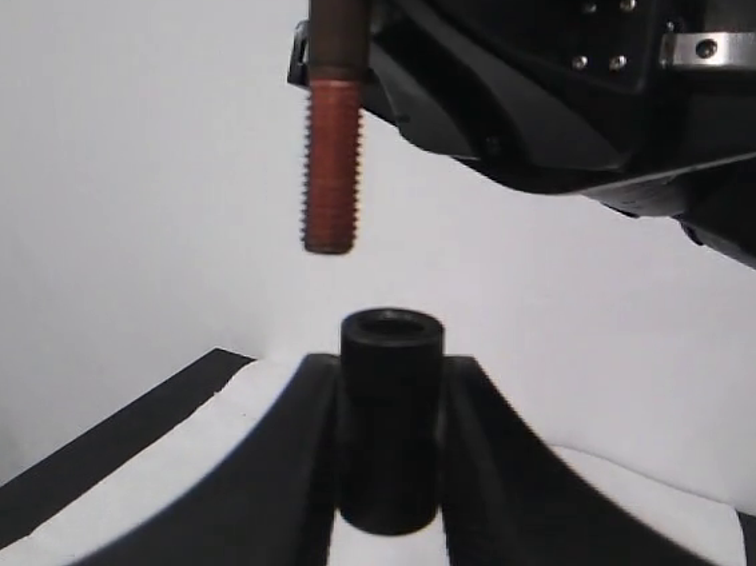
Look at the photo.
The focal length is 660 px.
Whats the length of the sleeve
Best guess, 3.4 cm.
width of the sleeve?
Roughly 1.5 cm.
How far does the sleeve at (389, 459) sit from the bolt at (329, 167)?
Looks like 4.5 cm.
